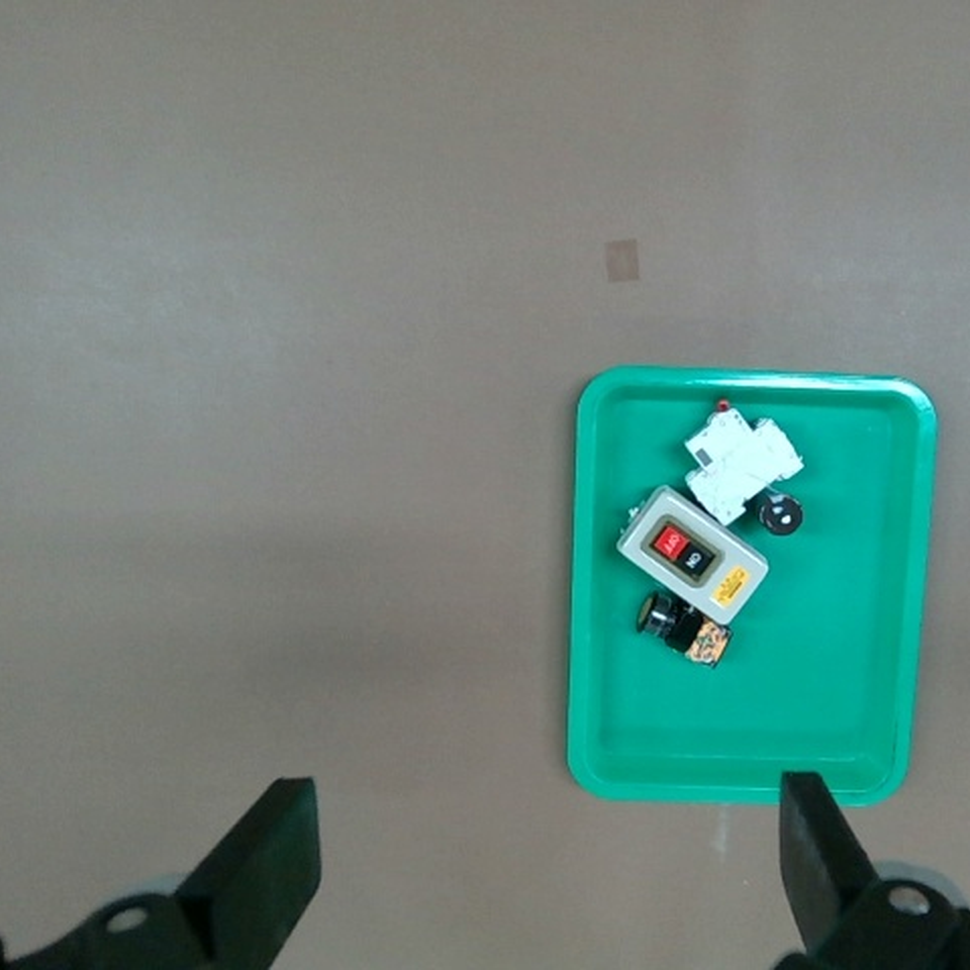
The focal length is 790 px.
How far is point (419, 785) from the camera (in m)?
0.635
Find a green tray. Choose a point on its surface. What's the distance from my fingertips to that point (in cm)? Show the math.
Where the fingertips would meet: at (553, 789), depth ≈ 16.4 cm
Green tray: at (809, 692), depth ≈ 62.0 cm
Forward = object depth - fingertip depth = 62.0 - 16.4 = 45.6 cm
Right of the fingertips ≈ 17.4 cm
Down from the fingertips ≈ 9.5 cm
Straight-line distance = √(forward² + right² + down²) = √(45.6² + 17.4² + 9.5²) = 49.7 cm
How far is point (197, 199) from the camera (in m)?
0.582
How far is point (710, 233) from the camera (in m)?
0.583
